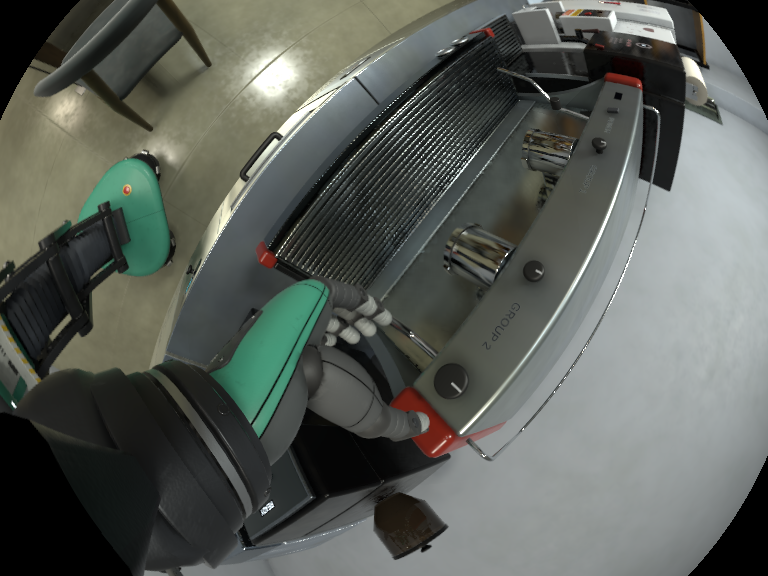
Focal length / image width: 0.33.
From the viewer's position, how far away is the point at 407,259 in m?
0.570

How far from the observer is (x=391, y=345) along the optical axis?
19.48 inches

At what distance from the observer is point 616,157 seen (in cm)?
24.3

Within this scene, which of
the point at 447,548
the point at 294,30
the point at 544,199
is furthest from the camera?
the point at 294,30

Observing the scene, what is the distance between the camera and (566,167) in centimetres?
30.1

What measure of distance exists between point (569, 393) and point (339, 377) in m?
0.826

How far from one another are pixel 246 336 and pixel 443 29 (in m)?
0.959

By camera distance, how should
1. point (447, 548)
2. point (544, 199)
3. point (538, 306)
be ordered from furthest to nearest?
point (447, 548)
point (544, 199)
point (538, 306)

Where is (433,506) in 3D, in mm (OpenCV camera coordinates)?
(177, 783, 654)

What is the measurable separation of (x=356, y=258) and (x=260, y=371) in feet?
1.738

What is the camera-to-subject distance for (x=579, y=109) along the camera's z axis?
1.393 feet

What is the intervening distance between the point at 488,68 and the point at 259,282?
33.72 inches

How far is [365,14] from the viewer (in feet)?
2.820

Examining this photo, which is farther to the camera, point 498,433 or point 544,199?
point 498,433

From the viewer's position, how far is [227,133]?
3.020ft

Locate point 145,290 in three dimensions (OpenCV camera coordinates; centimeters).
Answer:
(-136.8, 1.4, 99.0)

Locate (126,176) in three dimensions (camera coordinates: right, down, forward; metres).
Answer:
(-1.042, -0.451, 0.562)

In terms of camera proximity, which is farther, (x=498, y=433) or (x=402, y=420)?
(x=498, y=433)

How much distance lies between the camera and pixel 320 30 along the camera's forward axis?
82.8 centimetres

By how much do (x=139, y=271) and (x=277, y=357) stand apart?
127.3cm

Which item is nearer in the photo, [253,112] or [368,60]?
[368,60]

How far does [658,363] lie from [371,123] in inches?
40.80

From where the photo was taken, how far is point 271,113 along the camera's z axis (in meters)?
0.989
